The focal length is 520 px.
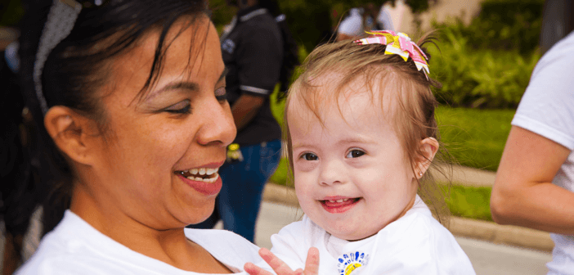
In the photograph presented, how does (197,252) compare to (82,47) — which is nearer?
(82,47)

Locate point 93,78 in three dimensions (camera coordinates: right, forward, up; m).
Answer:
(-0.44, 1.20, 0.14)

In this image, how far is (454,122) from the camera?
9.45ft

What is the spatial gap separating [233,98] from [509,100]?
954 centimetres

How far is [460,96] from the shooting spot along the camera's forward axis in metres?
12.0

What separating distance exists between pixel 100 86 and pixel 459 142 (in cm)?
168

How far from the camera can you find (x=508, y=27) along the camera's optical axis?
56.1ft

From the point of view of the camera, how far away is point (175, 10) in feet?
4.20

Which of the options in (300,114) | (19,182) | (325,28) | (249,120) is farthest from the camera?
(325,28)

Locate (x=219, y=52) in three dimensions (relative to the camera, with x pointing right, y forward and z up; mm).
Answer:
(-180, 1399, 226)

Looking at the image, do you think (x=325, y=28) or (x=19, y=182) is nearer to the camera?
(x=19, y=182)

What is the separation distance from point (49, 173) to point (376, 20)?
258 inches

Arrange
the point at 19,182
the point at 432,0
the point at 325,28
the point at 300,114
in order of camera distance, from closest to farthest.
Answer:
the point at 19,182, the point at 300,114, the point at 432,0, the point at 325,28

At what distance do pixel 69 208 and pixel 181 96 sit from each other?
17.6 inches

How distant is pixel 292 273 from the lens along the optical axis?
145cm

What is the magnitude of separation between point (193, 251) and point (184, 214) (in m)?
0.24

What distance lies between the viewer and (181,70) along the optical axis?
1264mm

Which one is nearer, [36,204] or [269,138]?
[36,204]

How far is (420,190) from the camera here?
1.97 m

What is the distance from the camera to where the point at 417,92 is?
5.95 ft

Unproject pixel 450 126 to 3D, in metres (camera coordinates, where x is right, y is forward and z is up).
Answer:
(0.65, 2.07, 0.04)

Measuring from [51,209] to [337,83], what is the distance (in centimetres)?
93

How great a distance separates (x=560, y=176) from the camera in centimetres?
188
